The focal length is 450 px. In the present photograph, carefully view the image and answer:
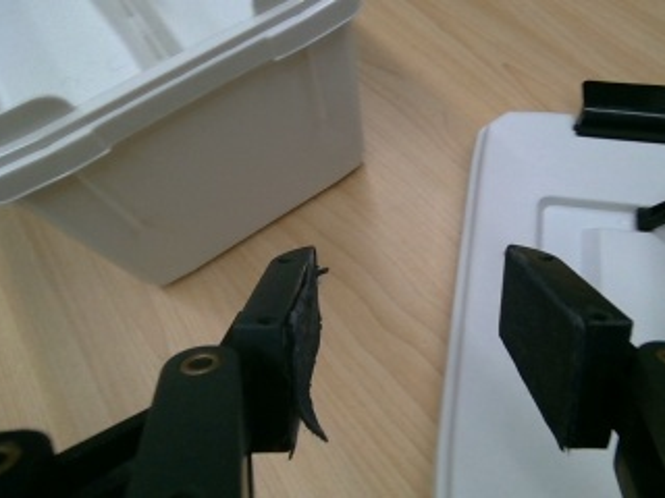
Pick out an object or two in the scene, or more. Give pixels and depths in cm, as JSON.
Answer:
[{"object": "black latch", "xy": [643, 113], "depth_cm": 23.6}]

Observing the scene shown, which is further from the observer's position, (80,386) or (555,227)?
(80,386)

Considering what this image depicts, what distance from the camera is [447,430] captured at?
20.4 cm

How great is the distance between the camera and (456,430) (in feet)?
0.657

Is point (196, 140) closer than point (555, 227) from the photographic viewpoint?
Yes

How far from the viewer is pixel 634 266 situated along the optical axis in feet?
0.698

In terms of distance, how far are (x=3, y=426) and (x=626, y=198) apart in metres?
0.360

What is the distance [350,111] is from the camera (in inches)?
9.49

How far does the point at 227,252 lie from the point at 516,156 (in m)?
0.181

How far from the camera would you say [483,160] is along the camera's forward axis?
0.831 ft

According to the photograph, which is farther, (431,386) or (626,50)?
(626,50)

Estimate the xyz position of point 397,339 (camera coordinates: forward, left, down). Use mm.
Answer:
(243, -36, 49)

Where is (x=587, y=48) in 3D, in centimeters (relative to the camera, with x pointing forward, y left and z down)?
(31.1, -18.5, -14.6)

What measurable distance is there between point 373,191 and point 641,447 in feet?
0.772

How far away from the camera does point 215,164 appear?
0.218 meters

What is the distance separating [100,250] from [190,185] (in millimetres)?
52

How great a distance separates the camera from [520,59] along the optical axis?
316mm

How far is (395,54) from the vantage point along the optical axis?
0.337 metres
